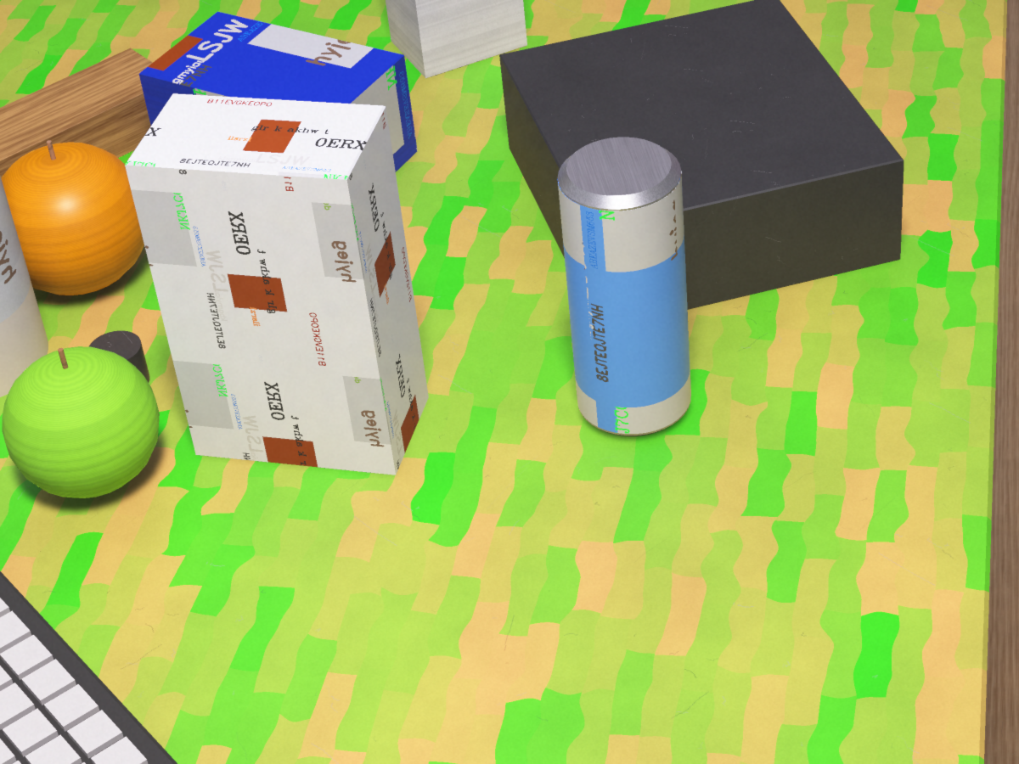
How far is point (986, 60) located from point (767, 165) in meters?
0.235

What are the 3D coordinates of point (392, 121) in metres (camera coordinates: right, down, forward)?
(-0.063, -0.141, 1.133)

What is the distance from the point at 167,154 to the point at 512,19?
0.395 meters

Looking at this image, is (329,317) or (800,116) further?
(800,116)

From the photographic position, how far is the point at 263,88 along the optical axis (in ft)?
3.640

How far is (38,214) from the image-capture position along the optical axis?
1.038m

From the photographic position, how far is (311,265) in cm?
88.8

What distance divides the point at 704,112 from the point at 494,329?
0.155 meters

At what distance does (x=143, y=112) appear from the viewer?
1185 mm

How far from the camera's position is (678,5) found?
126.5cm

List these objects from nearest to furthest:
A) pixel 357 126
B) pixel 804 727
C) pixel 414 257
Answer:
pixel 804 727
pixel 357 126
pixel 414 257

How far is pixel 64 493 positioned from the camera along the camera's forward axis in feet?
3.092

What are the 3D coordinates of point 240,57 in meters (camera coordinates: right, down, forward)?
(-0.146, -0.176, 1.137)

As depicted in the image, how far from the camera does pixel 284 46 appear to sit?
1142 mm

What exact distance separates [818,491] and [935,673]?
11.6 cm

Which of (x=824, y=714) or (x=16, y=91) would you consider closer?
(x=824, y=714)

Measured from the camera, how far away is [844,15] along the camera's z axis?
123.8cm

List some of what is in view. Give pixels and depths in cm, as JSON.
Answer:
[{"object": "box", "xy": [732, 137], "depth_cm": 103.8}]
